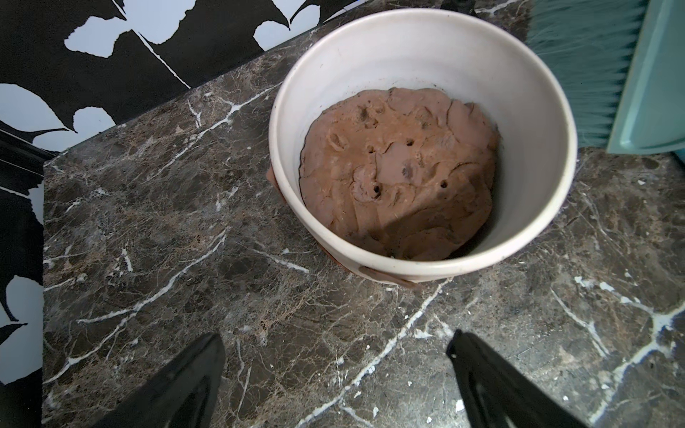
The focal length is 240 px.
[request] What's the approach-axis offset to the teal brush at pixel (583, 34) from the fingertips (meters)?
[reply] 0.140
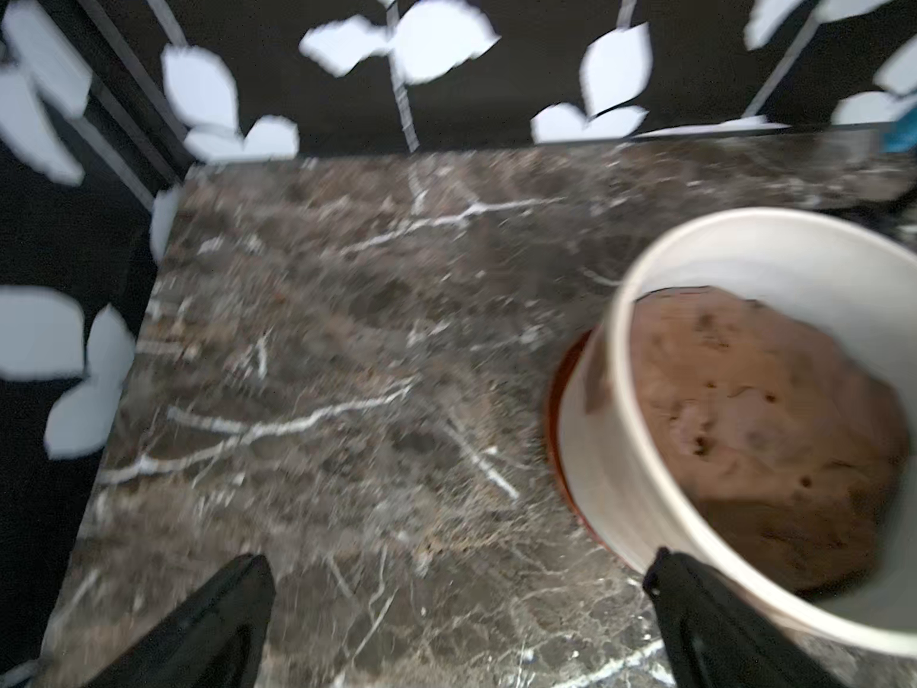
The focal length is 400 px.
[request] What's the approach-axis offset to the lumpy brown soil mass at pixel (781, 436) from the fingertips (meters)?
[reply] 0.129
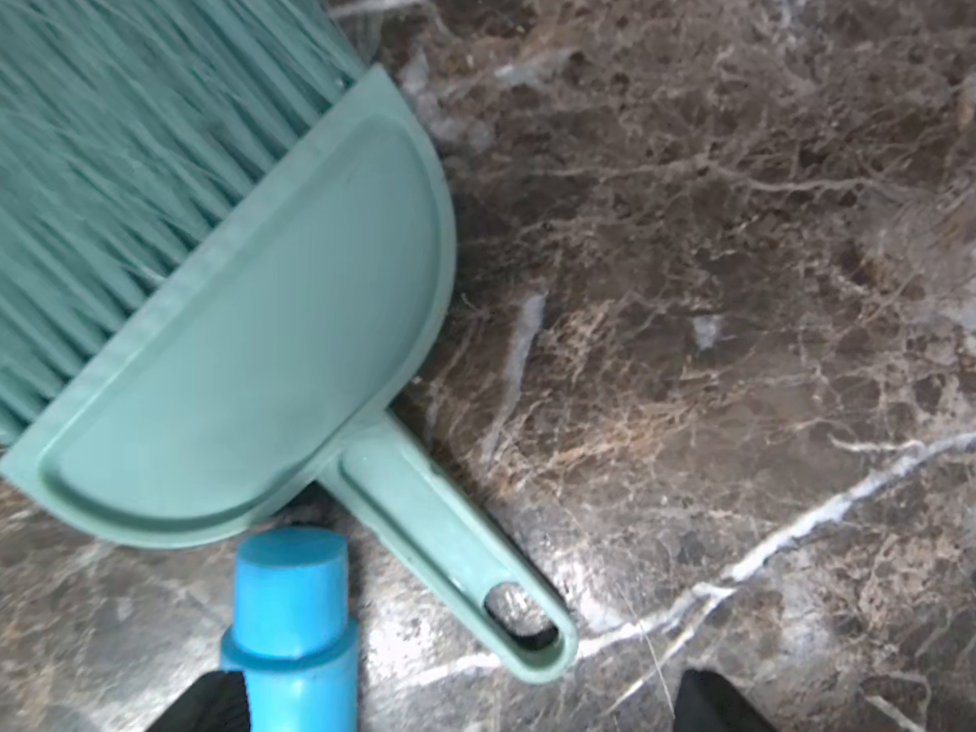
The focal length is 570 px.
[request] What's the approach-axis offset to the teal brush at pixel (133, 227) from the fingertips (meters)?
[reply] 0.066
